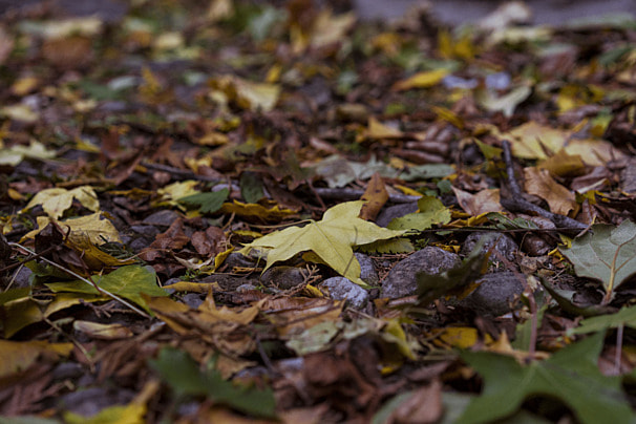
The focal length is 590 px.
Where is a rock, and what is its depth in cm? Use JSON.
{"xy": [414, 267], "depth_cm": 32.0}
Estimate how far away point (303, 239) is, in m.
0.326
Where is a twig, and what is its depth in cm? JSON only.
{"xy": [315, 190], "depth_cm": 40.1}
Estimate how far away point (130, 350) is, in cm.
26.3
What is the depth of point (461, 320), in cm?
28.9
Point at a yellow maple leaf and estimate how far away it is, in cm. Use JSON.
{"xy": [326, 240], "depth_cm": 32.7}
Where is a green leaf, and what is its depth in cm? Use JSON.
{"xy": [211, 384], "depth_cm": 23.9}
